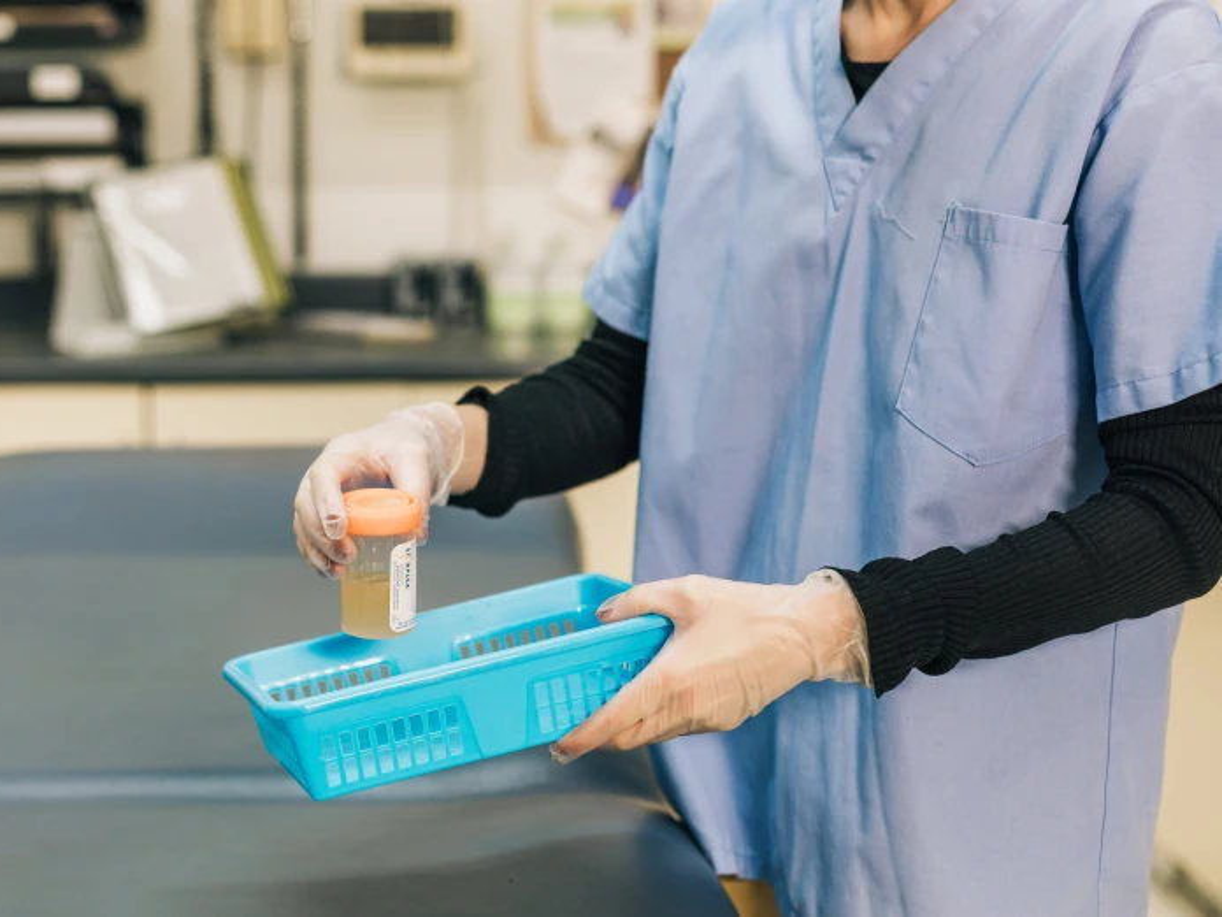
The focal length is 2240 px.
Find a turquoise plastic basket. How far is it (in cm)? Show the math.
Pixel: (443, 685)
Edge pixels: (260, 731), (671, 626)
Size in the image = sqrt((671 - 260)^2 + (731 - 626)^2) = 424 px
True size: about 23.1 cm
Distance = focal length * true size / size in the image = 2240 * 23.1 / 424 = 122.0 cm
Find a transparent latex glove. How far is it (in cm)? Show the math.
Pixel: (727, 656)
Edge pixels: (552, 750), (857, 603)
Size in the image = sqrt((857 - 552)^2 + (750 - 603)^2) = 339 px
True size: about 18.5 cm
Distance = focal length * true size / size in the image = 2240 * 18.5 / 339 = 122.2 cm
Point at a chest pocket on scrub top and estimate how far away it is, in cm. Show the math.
Pixel: (992, 339)
Edge pixels: (980, 464), (1005, 215)
Size in the image = sqrt((1005 - 980)^2 + (464 - 215)^2) = 250 px
True size: about 14.3 cm
Distance = focal length * true size / size in the image = 2240 * 14.3 / 250 = 128.1 cm
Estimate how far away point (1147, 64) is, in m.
1.23
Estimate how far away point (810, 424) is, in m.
1.36
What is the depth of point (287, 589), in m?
1.85
